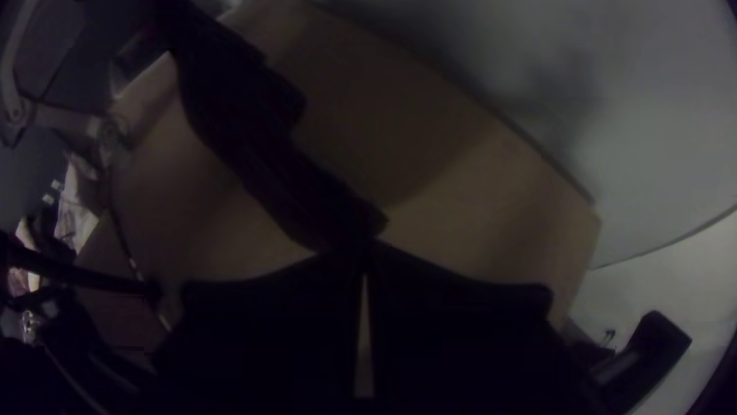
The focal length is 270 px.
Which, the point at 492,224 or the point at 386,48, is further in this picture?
the point at 386,48

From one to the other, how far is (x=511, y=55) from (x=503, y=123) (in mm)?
168

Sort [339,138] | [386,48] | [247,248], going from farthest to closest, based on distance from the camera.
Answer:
[386,48] > [339,138] > [247,248]

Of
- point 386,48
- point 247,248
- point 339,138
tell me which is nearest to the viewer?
point 247,248

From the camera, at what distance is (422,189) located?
0.451 m

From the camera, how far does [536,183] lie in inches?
18.44

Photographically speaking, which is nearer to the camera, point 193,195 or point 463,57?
point 193,195

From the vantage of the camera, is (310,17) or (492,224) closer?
(492,224)

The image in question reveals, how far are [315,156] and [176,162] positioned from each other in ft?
0.996

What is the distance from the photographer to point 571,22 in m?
0.301

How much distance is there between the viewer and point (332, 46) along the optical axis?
55.2cm

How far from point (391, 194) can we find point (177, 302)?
43.2cm

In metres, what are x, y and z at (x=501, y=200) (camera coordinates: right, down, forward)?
(0.246, -0.008, 0.453)

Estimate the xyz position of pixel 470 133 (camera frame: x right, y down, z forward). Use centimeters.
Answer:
(20.7, -14.4, 49.3)

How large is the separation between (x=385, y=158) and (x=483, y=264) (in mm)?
254

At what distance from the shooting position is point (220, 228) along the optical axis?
0.409 meters

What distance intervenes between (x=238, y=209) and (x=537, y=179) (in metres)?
0.579

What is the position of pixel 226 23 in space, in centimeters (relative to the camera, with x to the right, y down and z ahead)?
(-44.1, -54.7, 58.3)

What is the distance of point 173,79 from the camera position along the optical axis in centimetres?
50.8

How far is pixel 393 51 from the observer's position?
0.556m

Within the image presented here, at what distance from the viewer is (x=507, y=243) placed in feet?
1.406

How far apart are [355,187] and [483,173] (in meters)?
0.241

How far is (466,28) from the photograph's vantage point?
0.496 metres
